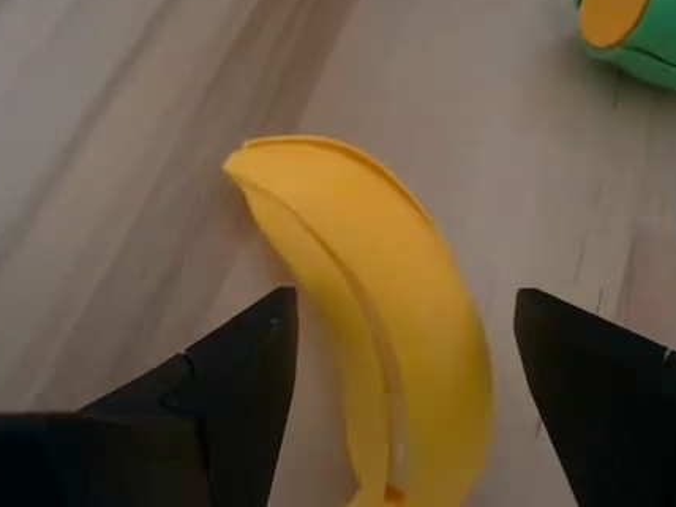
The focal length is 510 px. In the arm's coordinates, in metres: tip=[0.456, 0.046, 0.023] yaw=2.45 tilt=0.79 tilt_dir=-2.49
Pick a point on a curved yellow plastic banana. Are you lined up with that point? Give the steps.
Curved yellow plastic banana: at (375, 332)
Spot straight below the gripper: (409, 317)
Offset right in the image ~ -0.006 m
Offset up in the image ~ -0.002 m
Image right, in the arm's axes = (cos(yaw), sin(yaw)) = (cos(2.45), sin(2.45)) = (-0.770, 0.638)
Image up, in the arm's axes = (-sin(yaw), cos(yaw)) = (-0.638, -0.770)
Move = offset right * image right + offset up * image up = -0.006 * (-0.770, 0.638) + (-0.002) * (-0.638, -0.770) = (0.006, -0.002) m
New position = tip + move = (0.456, 0.046) + (0.006, -0.002) = (0.462, 0.044) m
Distance to move = sqrt(0.006**2 + (-0.002)**2) = 0.006 m
Lined up (within 0.02 m)? 0.006 < 0.02, so yes
